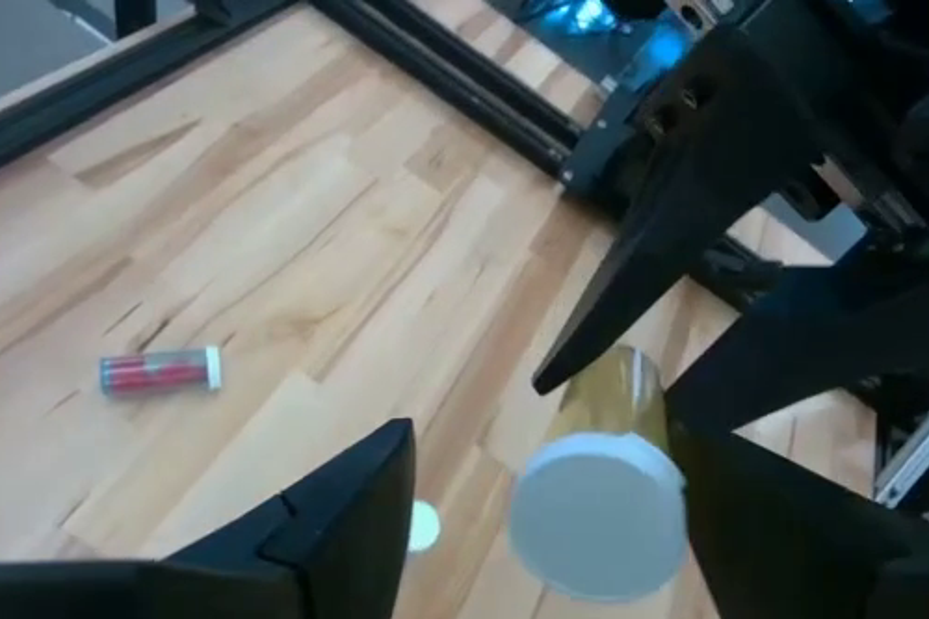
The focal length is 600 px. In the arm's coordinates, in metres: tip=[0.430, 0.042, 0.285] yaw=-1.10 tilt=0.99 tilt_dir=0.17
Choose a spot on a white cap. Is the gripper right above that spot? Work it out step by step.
White cap: pixel (599, 523)
Going straight down, the gripper lands at: (542, 445)
Error right in the image ≈ -0.001 m
Error up in the image ≈ -0.019 m
Image right, in the arm's axes = (cos(yaw), sin(yaw)) = (cos(-1.10), sin(-1.10)) = (0.454, -0.891)
Image up, in the arm's axes = (-sin(yaw), cos(yaw)) = (0.891, 0.454)
Move = error right × image right + error up × image up = -0.001 × (0.454, -0.891) + (-0.019) × (0.891, 0.454) = (-0.017, -0.008) m
New position = tip + move = (0.430, 0.042) + (-0.017, -0.008) = (0.413, 0.034) m
Length of the move = √((-0.017)² + (-0.008)²) = 0.019 m
Lined up (within 0.02 m)? 0.019 < 0.02, so yes
